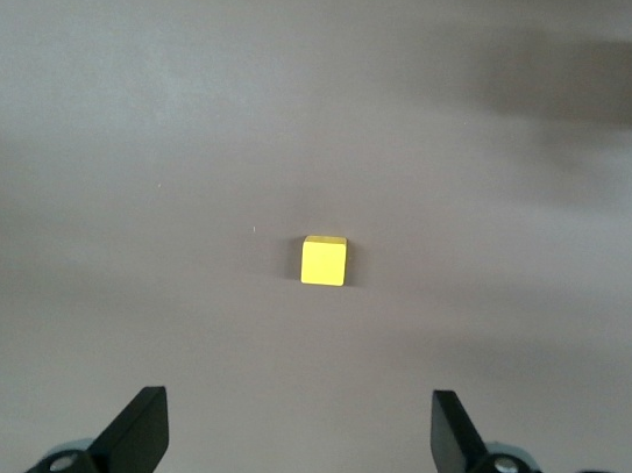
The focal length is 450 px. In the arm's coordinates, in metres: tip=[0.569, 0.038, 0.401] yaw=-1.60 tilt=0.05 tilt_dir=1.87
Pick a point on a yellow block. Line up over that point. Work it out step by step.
Yellow block: pixel (324, 252)
Spot straight below the gripper: (336, 249)
Gap right in the image ≈ -0.014 m
Gap up in the image ≈ -0.003 m
Image right, in the arm's axes = (cos(yaw), sin(yaw)) = (cos(-1.60), sin(-1.60)) = (-0.029, -1.000)
Image up, in the arm's axes = (-sin(yaw), cos(yaw)) = (1.000, -0.029)
Move = gap right * image right + gap up * image up = -0.014 * (-0.029, -1.000) + (-0.003) * (1.000, -0.029) = (-0.003, 0.014) m
Target = tip + move = (0.569, 0.038) + (-0.003, 0.014) = (0.566, 0.052) m
Distance to move = sqrt((-0.003)^2 + 0.014^2) = 0.014 m
Lined up to begin with (within 0.02 m)? 0.014 < 0.02, so yes
